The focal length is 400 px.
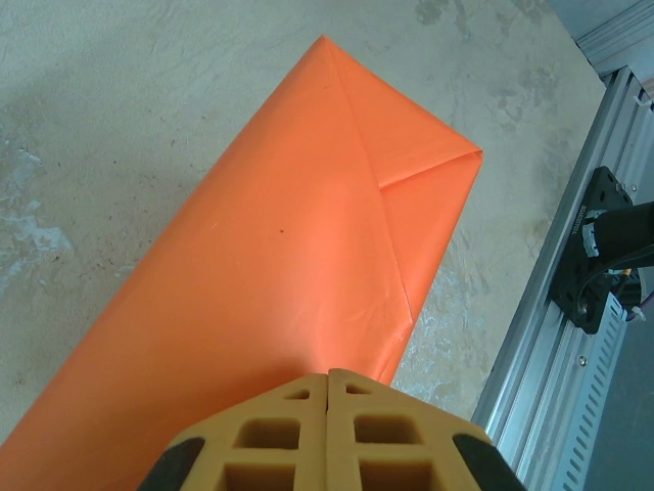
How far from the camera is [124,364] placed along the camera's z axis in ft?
0.257

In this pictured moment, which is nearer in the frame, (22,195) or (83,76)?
(22,195)

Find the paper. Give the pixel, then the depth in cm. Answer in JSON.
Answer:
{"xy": [276, 256], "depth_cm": 9.3}

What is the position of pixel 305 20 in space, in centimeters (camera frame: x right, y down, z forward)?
(-1.4, -17.2, 30.6)

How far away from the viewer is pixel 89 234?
211mm

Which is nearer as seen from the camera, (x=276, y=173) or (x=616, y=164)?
(x=276, y=173)

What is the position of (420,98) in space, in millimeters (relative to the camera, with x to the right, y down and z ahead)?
(86, -127, 351)

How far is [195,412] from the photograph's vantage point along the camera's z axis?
3.19 inches

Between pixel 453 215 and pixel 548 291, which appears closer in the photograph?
pixel 453 215

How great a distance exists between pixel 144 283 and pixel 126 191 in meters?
0.163

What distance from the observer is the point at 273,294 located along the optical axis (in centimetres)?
9.2

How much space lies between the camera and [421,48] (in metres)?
0.364

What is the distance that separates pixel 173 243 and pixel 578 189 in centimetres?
47.4

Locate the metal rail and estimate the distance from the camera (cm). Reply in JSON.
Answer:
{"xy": [552, 338], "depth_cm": 37.3}

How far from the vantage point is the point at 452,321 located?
320mm

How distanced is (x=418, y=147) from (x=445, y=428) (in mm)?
83

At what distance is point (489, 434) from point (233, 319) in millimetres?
307

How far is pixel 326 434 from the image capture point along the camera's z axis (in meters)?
0.064

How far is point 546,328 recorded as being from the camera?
0.372 metres
